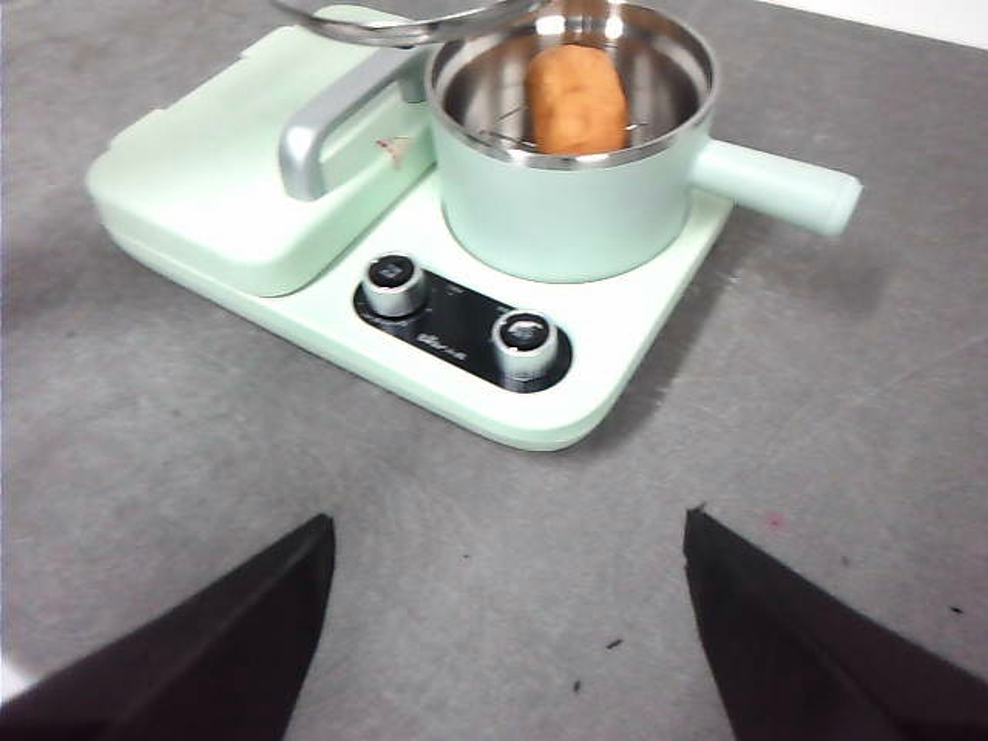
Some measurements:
(1) If the gripper's shell got scuffed by the chrome handle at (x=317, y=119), which side, right or left in the camera's view, would the scuff least likely be on?
Solution: Right.
(2) In a horizontally flipped copy of this photo, which side would the chrome handle be on compared with the potato, right or left?
Solution: Right.
